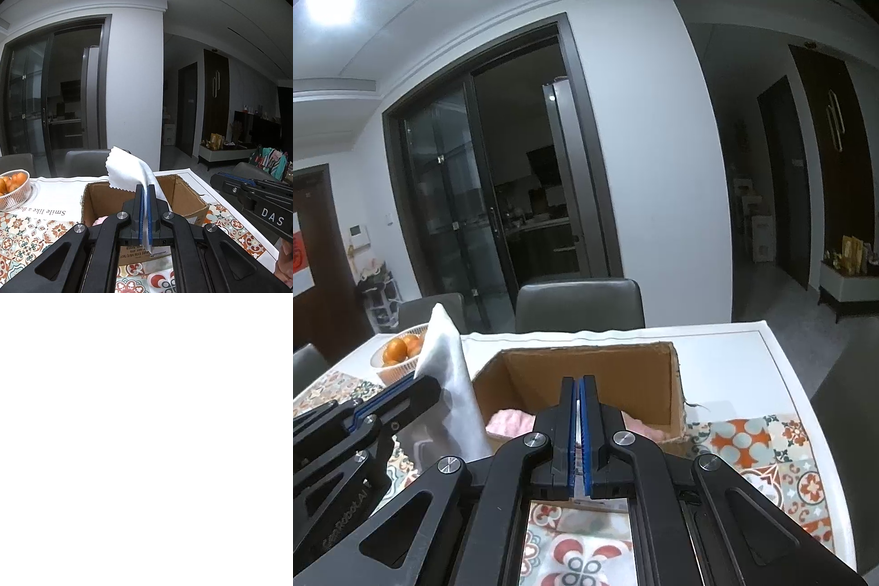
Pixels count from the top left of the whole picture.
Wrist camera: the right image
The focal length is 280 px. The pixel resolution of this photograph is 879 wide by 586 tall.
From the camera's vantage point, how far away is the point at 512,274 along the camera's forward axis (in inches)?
69.29

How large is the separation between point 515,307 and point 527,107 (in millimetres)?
2571

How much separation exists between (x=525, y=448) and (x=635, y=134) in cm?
140.1

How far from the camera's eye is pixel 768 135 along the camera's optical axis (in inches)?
93.01

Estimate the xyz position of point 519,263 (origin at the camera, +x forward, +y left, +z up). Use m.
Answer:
(3.514, 0.855, 0.386)

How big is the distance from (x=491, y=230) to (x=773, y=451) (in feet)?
5.73

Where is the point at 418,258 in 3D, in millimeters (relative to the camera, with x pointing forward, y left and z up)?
(1862, 1287, 289)

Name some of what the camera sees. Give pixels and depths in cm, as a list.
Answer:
- pink material [509,421]: 28.2 cm
- box [675,388]: 24.6 cm

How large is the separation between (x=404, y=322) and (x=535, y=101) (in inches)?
116.98

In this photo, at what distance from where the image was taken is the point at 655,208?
129.9 cm

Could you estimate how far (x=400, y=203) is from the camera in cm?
166.6

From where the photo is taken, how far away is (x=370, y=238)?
1.87 m

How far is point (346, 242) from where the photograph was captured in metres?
1.67

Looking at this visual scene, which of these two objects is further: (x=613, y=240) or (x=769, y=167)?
(x=769, y=167)

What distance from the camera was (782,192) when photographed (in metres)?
2.44

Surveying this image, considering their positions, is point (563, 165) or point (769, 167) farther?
point (769, 167)

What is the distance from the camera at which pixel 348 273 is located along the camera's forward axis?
169.3cm

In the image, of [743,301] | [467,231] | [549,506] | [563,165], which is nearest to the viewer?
[549,506]
